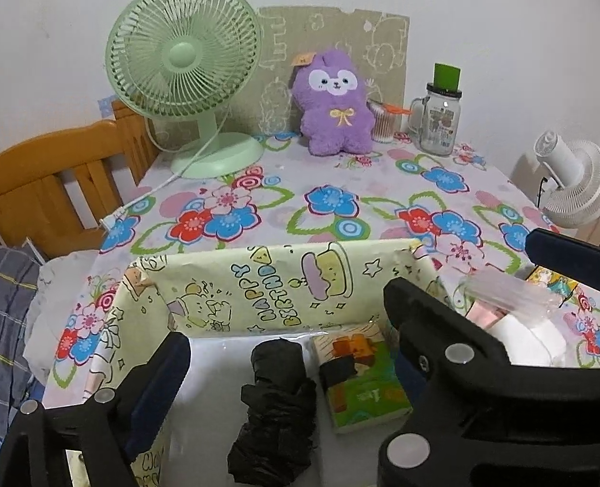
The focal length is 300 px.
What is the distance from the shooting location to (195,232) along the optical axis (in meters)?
0.357

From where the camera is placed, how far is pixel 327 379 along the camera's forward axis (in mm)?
178

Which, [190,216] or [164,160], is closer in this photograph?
[190,216]

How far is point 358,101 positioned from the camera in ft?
1.599

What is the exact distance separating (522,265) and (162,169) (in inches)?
23.87

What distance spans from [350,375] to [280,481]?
83 millimetres

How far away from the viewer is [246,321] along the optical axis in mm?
210

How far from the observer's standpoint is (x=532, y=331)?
0.637 feet

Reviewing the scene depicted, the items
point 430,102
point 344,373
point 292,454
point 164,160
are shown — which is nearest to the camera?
point 292,454

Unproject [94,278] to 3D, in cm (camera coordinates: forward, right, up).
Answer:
(29.5, -25.1, -4.1)

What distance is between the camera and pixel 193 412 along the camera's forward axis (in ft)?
0.593

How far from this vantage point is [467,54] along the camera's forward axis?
51.6 centimetres

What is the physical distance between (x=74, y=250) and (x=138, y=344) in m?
0.765

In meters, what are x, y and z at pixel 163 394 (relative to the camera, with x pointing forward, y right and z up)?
(0.081, -0.045, -0.050)

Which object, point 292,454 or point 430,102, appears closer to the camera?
point 292,454

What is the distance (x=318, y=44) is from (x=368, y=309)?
1.770ft

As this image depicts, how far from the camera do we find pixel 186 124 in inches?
22.53

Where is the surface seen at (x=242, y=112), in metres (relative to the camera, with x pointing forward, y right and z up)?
(0.580, -0.120, 0.283)

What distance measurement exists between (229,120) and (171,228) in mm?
332

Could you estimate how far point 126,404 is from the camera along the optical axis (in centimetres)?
6.6

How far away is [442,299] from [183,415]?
0.635ft

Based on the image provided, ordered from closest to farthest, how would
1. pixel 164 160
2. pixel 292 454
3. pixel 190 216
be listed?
1. pixel 292 454
2. pixel 190 216
3. pixel 164 160
